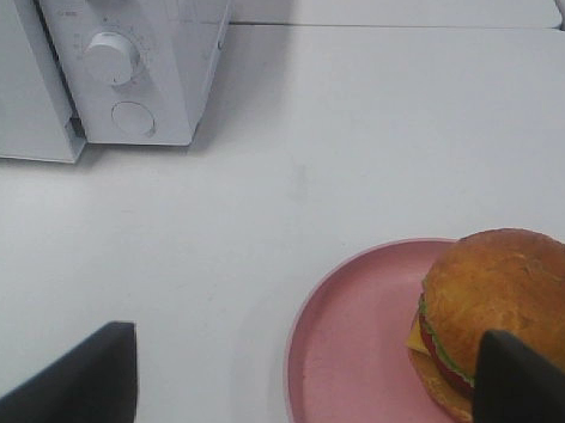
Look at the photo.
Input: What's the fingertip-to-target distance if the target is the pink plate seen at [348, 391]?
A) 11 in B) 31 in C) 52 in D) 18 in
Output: A) 11 in
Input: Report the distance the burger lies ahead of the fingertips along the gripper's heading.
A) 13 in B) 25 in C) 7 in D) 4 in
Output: C) 7 in
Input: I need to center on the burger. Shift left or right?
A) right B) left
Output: A) right
